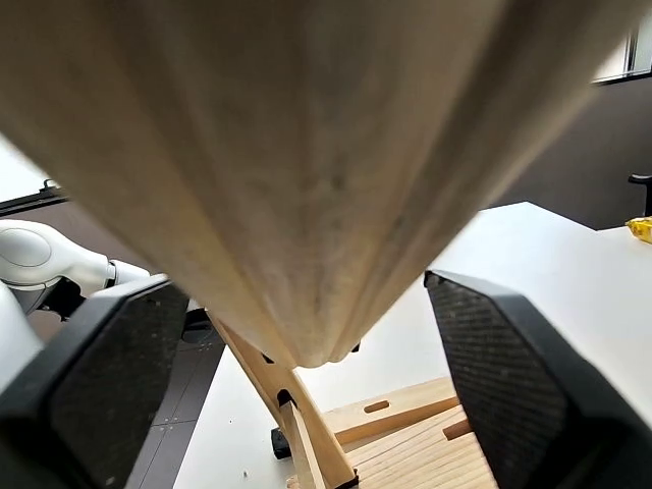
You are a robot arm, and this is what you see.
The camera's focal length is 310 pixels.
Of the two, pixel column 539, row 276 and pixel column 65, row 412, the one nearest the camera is pixel column 65, row 412.
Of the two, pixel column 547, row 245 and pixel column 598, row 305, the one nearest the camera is pixel column 598, row 305.
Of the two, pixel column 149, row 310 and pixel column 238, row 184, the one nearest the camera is pixel column 238, row 184.
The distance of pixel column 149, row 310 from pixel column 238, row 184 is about 5.1 centimeters.
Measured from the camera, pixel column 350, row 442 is 35.4 centimeters away.
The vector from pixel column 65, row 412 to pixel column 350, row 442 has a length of 35.9 centimeters.
